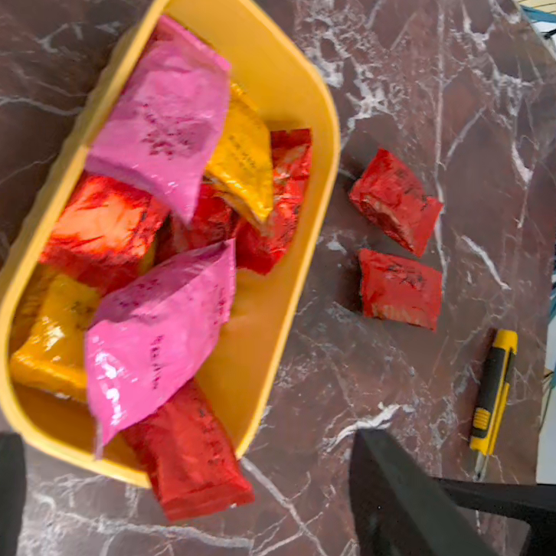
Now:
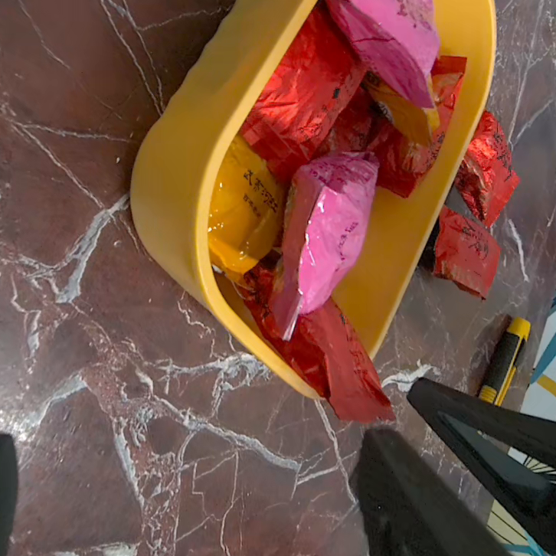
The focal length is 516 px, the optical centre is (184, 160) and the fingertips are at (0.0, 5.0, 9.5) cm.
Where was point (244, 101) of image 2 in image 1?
[27, 259]
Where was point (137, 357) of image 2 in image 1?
[30, 480]
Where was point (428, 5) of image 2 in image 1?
[211, 121]
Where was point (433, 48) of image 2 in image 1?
[204, 163]
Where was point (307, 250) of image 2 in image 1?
[104, 376]
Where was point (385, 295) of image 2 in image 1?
[258, 372]
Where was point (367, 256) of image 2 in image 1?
[239, 339]
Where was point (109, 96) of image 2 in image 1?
out of view
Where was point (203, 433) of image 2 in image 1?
[123, 534]
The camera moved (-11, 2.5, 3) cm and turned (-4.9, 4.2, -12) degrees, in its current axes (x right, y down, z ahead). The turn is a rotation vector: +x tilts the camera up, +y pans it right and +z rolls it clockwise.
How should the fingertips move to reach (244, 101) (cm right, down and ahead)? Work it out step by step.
In image 1: (27, 259)
Lens distortion: small
Corrected for the turn = (27, 259) rotated by (4.9, -4.2, 12) degrees = (-26, 177)
Disparity in x = -26 - 244 = -270 px
Pixels from centre = -26 - 184 = -210 px
Depth = (focal length * move right - pixels from centre * move ahead) / disparity = (516 * (-11) - (-210) * 3) / (-270) = (-5676 - (-630)) / (-270) = -5046 / (-270) = 18.7 cm
Right of the camera = (x - centre x) * depth / focal length = (244 - 184) * 18.7 / 516 = 2.2 cm
Down from the camera = (y - centre y) * depth / focal length = (101 - 160) * 18.7 / 516 = -2.1 cm
Offset = (right, down, depth) - fingertips = (2.2, -2.1, 18.7) - (0.0, 5.0, 9.5) = (2.2, -7.1, 9.2) cm
Between the fingers? no
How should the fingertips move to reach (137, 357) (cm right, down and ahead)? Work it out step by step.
In image 1: (30, 480)
Lens distortion: small
Corrected for the turn = (30, 480) rotated by (4.9, -4.2, 12) degrees = (-62, 389)
Disparity in x = -62 - 137 = -199 px
Pixels from centre = -62 - 184 = -246 px
Depth = (focal length * move right - pixels from centre * move ahead) / disparity = (516 * (-11) - (-246) * 3) / (-199) = (-5676 - (-738)) / (-199) = -4938 / (-199) = 24.8 cm
Right of the camera ≈ -2.3 cm
Down from the camera ≈ 8.8 cm
Offset = (right, down, depth) - fingertips = (-2.3, 8.8, 24.8) - (0.0, 5.0, 9.5) = (-2.3, 3.8, 15.3) cm
Between the fingers? no
